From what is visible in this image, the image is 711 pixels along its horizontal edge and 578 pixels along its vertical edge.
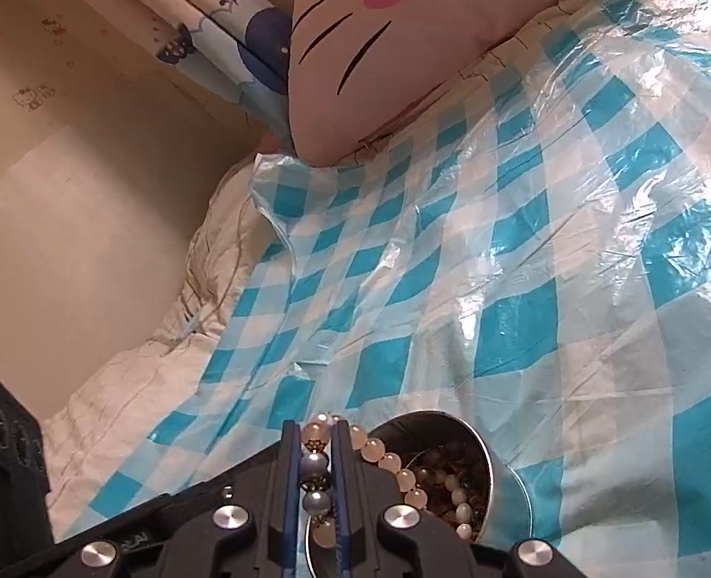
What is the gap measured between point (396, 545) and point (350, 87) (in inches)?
31.67

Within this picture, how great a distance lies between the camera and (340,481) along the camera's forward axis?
93mm

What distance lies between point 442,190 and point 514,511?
401mm

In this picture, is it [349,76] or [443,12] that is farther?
[349,76]

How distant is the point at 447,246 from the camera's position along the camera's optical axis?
373 mm

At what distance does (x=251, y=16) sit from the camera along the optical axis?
0.827 meters

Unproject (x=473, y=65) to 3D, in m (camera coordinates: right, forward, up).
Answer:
(0.219, 0.673, 0.404)

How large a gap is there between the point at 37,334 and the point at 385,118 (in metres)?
0.815

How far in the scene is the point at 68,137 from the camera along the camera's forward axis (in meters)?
0.873

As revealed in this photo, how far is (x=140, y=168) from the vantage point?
0.983 meters

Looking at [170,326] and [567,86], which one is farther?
[170,326]

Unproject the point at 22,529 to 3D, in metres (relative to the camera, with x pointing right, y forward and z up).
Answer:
(-0.119, 0.099, -0.084)

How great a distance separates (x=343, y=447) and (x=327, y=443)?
1.0cm

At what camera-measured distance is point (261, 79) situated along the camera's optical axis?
2.811ft

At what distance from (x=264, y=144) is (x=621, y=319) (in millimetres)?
933

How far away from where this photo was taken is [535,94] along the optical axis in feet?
1.503

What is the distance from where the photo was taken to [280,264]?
642 mm

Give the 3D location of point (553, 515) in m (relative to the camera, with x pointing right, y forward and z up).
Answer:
(0.087, 0.149, -0.093)

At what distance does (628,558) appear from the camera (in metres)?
0.106

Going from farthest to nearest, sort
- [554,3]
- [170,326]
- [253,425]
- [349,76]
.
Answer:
[170,326] > [349,76] > [554,3] > [253,425]

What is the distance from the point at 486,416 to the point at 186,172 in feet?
3.559

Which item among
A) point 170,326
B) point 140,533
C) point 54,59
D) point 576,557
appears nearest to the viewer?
point 140,533
